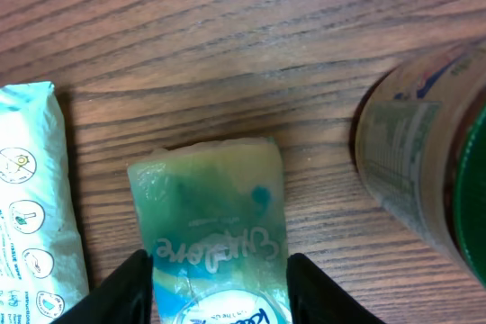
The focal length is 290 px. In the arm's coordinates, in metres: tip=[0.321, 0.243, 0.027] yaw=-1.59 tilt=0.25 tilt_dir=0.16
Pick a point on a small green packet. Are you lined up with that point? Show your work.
Small green packet: at (208, 207)
Going straight down, the gripper lands at: (227, 260)
Offset right in the picture ≈ -0.006 m
Offset up in the picture ≈ 0.019 m
Picture right, in the arm's axes = (cos(yaw), sin(yaw)) = (cos(-1.59), sin(-1.59)) = (-0.019, -1.000)
Picture up, in the arm's axes = (-sin(yaw), cos(yaw)) = (1.000, -0.019)
Move = offset right · picture right + offset up · picture up = -0.006 · (-0.019, -1.000) + 0.019 · (1.000, -0.019) = (0.019, 0.006) m
Goal = tip + move = (0.321, 0.243) + (0.019, 0.006) = (0.340, 0.249) m
Distance to move = √(0.019² + 0.006²) = 0.01992 m
Lined up (within 0.02 m)? 0.01992 < 0.02, so yes
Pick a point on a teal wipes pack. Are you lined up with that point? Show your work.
Teal wipes pack: at (4, 198)
Going straight down, the gripper lands at: (227, 260)
Offset right in the picture ≈ -0.080 m
Offset up in the picture ≈ 0.019 m
Picture right, in the arm's axes = (cos(yaw), sin(yaw)) = (cos(-1.59), sin(-1.59)) = (-0.019, -1.000)
Picture up, in the arm's axes = (-sin(yaw), cos(yaw)) = (1.000, -0.019)
Move = offset right · picture right + offset up · picture up = -0.080 · (-0.019, -1.000) + 0.019 · (1.000, -0.019) = (0.021, 0.080) m
Goal = tip + move = (0.321, 0.243) + (0.021, 0.080) = (0.342, 0.323) m
Distance to move = √(0.021² + 0.080²) = 0.083 m
Lined up (within 0.02 m)? 0.083 ≥ 0.02, so no
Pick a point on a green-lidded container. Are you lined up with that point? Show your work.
Green-lidded container: at (433, 171)
Going straight down, the gripper lands at: (227, 260)
Offset right in the picture ≈ 0.046 m
Offset up in the picture ≈ 0.038 m
Picture right, in the arm's axes = (cos(yaw), sin(yaw)) = (cos(-1.59), sin(-1.59)) = (-0.019, -1.000)
Picture up, in the arm's axes = (-sin(yaw), cos(yaw)) = (1.000, -0.019)
Move = offset right · picture right + offset up · picture up = 0.046 · (-0.019, -1.000) + 0.038 · (1.000, -0.019) = (0.037, -0.047) m
Goal = tip + move = (0.321, 0.243) + (0.037, -0.047) = (0.358, 0.196) m
Distance to move = √(0.037² + (-0.047)²) = 0.060 m
Lined up (within 0.02 m)? 0.060 ≥ 0.02, so no
